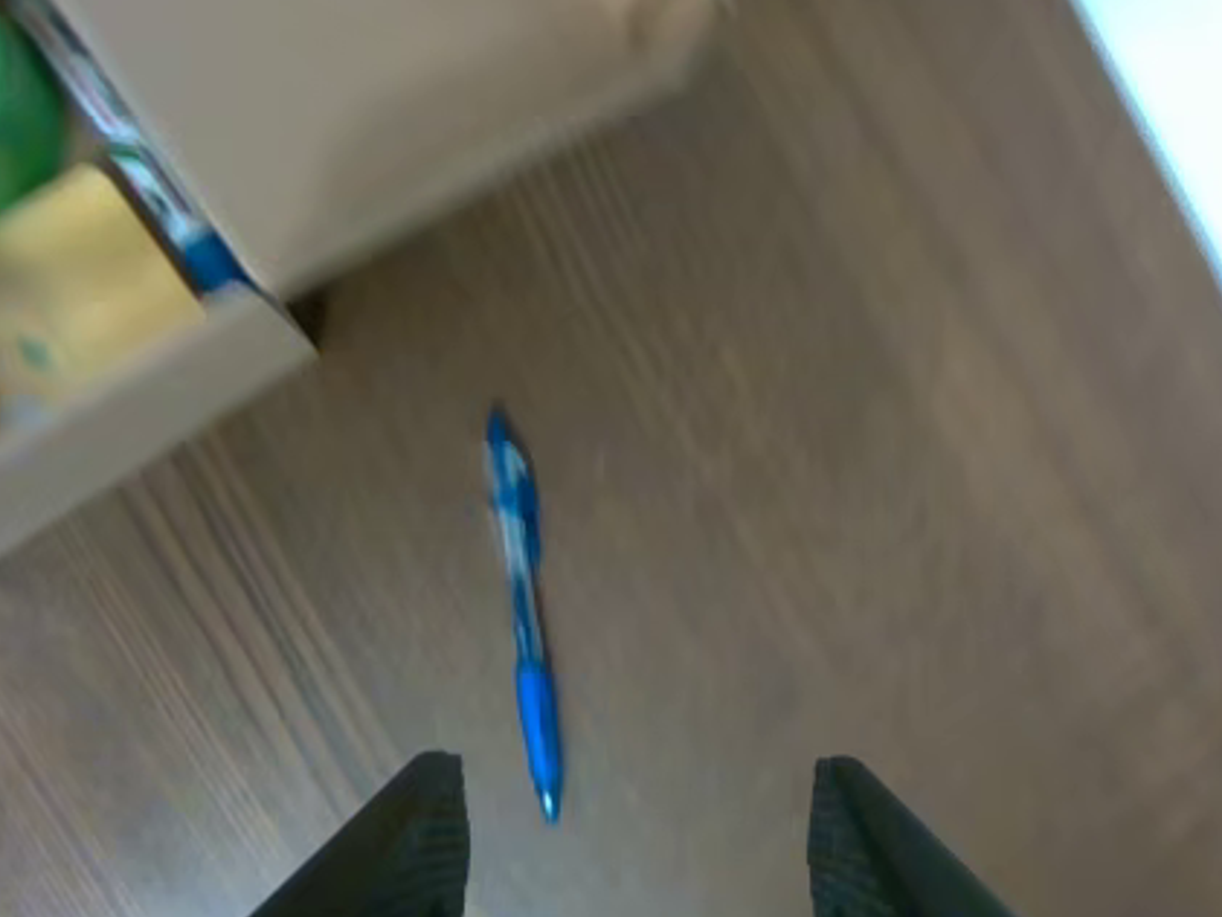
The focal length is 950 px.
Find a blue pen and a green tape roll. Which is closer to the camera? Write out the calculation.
Blue pen: pixel (518, 500), depth ≈ 33.6 cm
Green tape roll: pixel (1, 158), depth ≈ 28.0 cm
Compare the depths: 28.0 < 33.6
Closer to the camera: green tape roll
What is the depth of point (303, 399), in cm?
32.9
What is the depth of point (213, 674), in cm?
32.0
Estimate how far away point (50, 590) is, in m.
0.312
